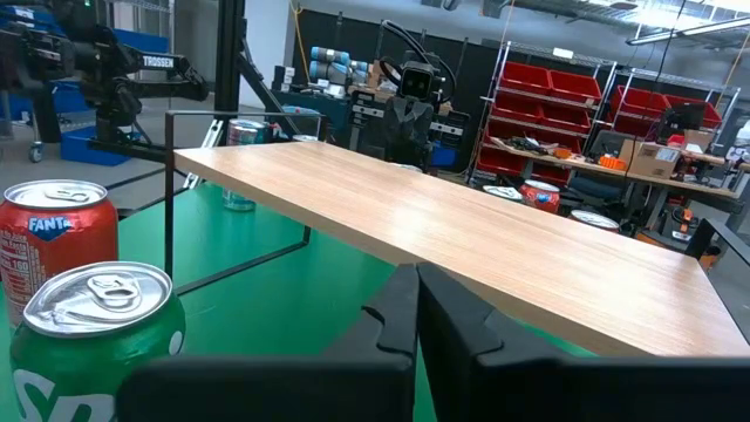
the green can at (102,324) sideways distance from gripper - Left 131mm.
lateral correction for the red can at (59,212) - Left.
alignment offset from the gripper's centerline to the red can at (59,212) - Left 244mm, then down 40mm.
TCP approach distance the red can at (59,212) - 160mm.
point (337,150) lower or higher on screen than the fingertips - Higher.
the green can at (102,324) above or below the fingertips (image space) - Below.
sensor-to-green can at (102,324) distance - 165mm.
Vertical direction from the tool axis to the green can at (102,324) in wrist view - Down.
